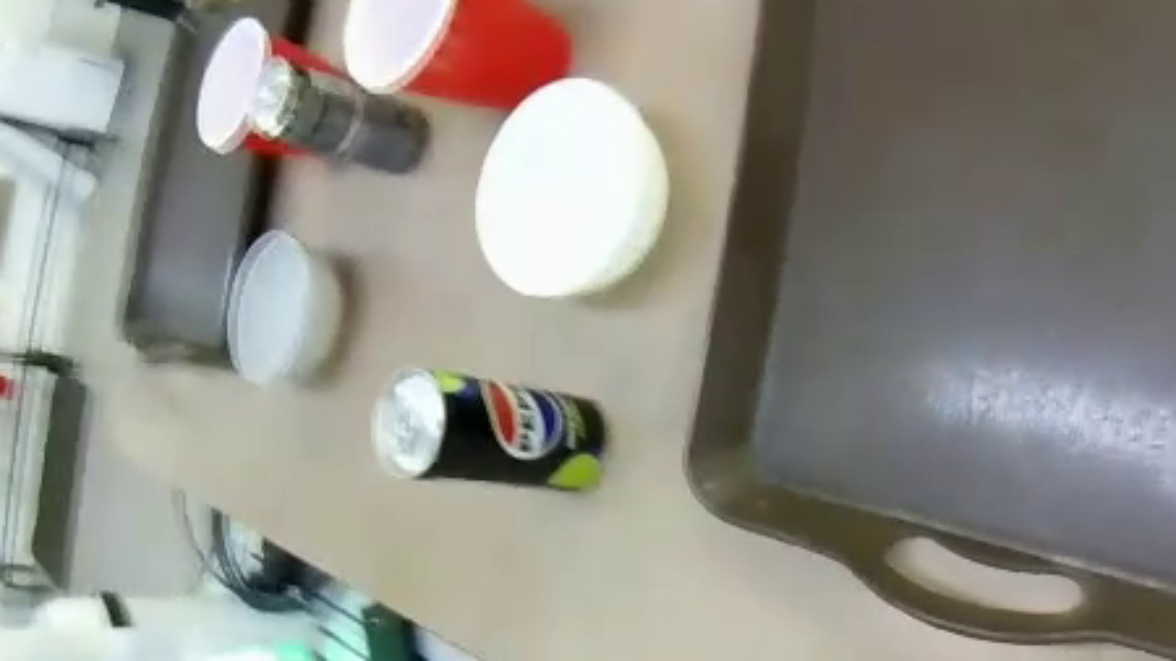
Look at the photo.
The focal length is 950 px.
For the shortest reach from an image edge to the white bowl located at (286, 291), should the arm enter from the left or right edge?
Left

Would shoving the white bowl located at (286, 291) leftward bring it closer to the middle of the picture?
No

